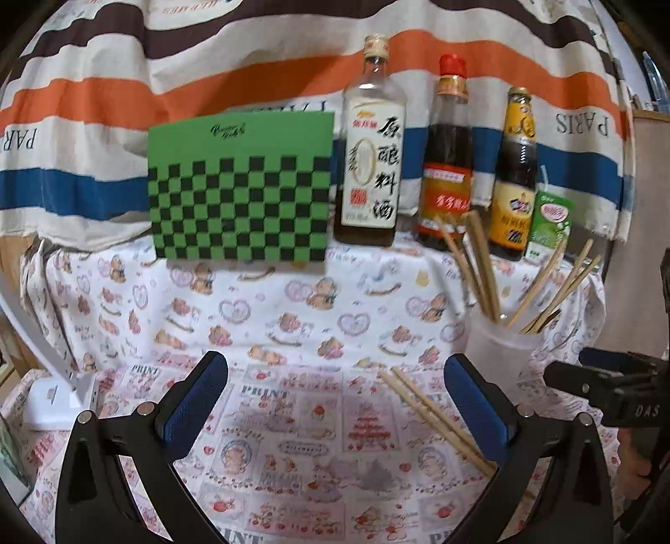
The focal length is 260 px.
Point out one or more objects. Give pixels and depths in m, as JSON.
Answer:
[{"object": "table", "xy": [293, 318], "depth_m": 0.277}]

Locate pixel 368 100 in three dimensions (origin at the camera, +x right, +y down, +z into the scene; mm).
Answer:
(36, -182, 214)

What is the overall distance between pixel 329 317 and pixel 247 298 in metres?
0.091

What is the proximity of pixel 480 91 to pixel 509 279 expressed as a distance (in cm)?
25.4

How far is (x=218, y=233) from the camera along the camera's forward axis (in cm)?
21.0

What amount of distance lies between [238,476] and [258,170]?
255 millimetres

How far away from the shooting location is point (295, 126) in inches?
6.97

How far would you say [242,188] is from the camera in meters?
0.195

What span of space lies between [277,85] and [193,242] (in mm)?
226

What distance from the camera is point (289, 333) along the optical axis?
28.3 centimetres

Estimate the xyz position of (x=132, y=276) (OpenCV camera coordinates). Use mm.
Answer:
(-244, -4, 242)

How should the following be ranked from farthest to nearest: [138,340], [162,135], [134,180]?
[138,340], [134,180], [162,135]

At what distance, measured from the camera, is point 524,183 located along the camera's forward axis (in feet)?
0.788

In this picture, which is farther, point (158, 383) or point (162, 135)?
point (158, 383)

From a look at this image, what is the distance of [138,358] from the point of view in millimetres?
269

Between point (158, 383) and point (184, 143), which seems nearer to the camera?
point (184, 143)

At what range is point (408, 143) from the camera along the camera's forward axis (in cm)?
26.4

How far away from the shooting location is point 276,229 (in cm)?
21.4
